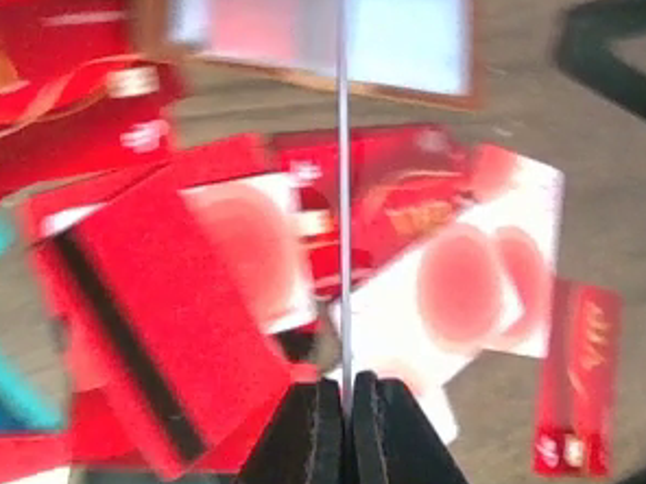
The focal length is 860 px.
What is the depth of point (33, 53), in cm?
25.9
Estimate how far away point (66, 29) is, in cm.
26.6
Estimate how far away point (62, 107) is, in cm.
26.2
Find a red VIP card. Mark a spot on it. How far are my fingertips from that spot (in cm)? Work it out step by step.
Where the fingertips would meet: pixel (348, 429), depth ~ 9.5 cm
Red VIP card: pixel (575, 395), depth ~ 38.9 cm
Forward = object depth - fingertip depth = 38.9 - 9.5 = 29.4 cm
Right of the fingertips ~ 10.5 cm
Down from the fingertips ~ 9.2 cm
Distance = sqrt(forward**2 + right**2 + down**2) = sqrt(29.4**2 + 10.5**2 + 9.2**2) = 32.5 cm
